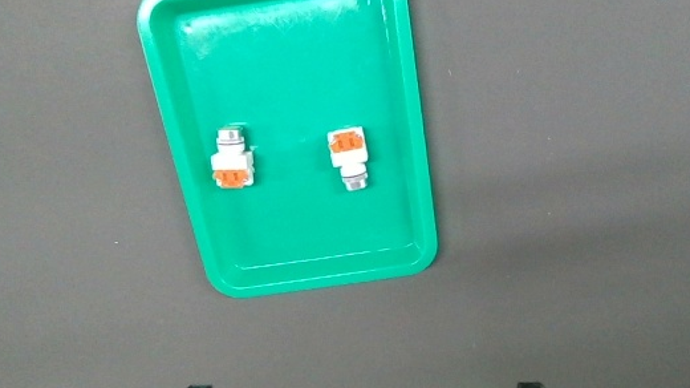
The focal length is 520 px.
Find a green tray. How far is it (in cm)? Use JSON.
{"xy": [292, 55], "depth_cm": 53.6}
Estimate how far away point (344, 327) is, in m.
0.638
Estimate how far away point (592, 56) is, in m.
0.543
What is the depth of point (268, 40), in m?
0.530
